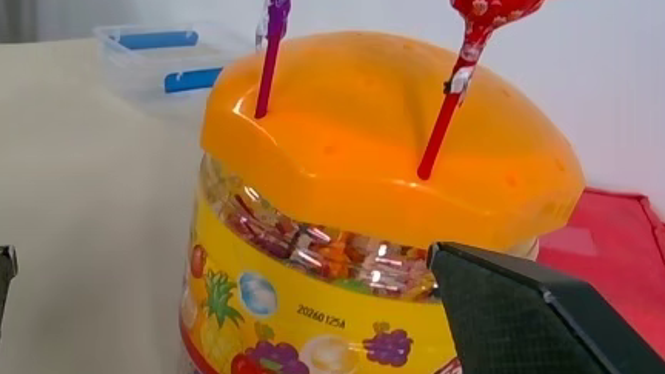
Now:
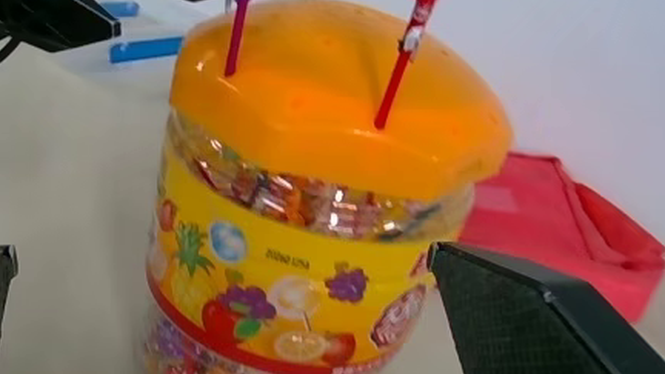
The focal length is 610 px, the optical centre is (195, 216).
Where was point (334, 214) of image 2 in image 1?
[376, 270]
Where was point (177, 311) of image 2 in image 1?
[206, 362]
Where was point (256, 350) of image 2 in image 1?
out of view
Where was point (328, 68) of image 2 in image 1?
[368, 110]
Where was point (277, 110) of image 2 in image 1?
[309, 156]
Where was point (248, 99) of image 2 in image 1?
[279, 143]
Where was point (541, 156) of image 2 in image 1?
[625, 193]
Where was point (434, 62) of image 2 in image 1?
[491, 103]
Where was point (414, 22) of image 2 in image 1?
[463, 62]
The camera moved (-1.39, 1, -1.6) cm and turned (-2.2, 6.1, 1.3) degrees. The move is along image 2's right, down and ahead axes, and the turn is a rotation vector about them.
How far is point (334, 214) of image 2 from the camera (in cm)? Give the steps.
Match in image 1: (376, 270)
Lens distortion: small
With the camera's turn undone = (376, 270) rotated by (2.2, -6.1, -1.3) degrees = (308, 242)
Disparity in y = 242 - 214 = 28 px
Pixels from centre = 242 - 216 = 26 px
Depth = (focal length × move down - pixels from centre × move ahead) / disparity = (610 × 1 - 26 × (-1.6)) / 28 = (610 - (-41.6)) / 28 = 651.6 / 28 = 23.3 cm
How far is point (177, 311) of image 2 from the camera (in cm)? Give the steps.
Match in image 1: (206, 362)
Lens distortion: small
With the camera's turn undone = (206, 362) rotated by (2.2, -6.1, -1.3) degrees = (144, 338)
Disparity in x = 144 - 177 = -33 px
Pixels from centre = 144 - 195 = -51 px
Depth = (focal length × move right - pixels from centre × move ahead) / disparity = (610 × (-1.39) - (-51) × (-1.6)) / (-33) = (-847.9 - 81.6) / (-33) = -929.5 / (-33) = 28.2 cm
